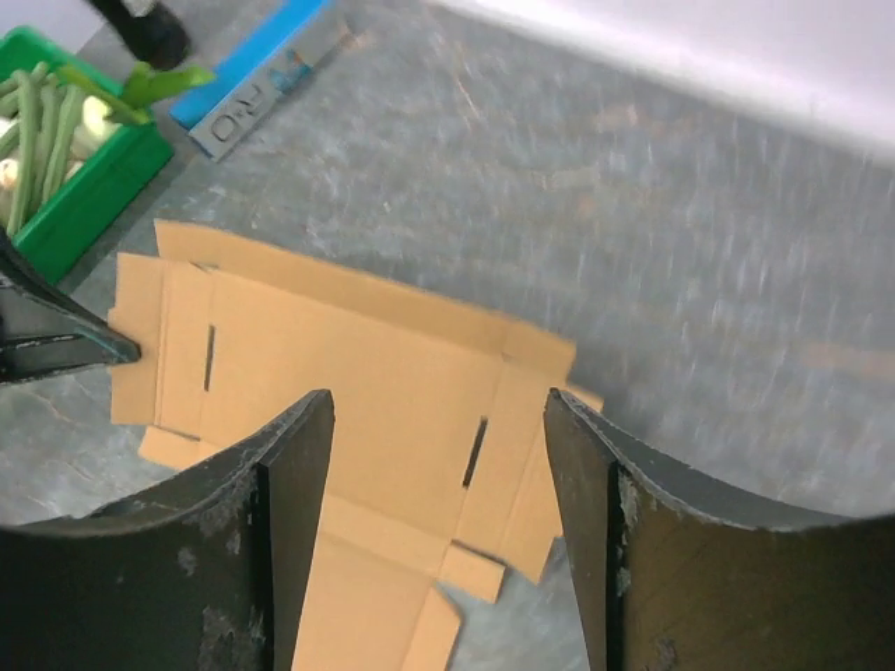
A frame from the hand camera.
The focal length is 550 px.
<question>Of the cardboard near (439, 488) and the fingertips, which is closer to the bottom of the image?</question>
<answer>The cardboard near (439, 488) is nearer the bottom of the image than the fingertips.</answer>
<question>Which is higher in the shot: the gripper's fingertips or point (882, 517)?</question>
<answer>In the shot, the gripper's fingertips appear higher than point (882, 517).</answer>
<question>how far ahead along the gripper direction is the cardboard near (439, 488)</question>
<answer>Something like 0.071 m.</answer>
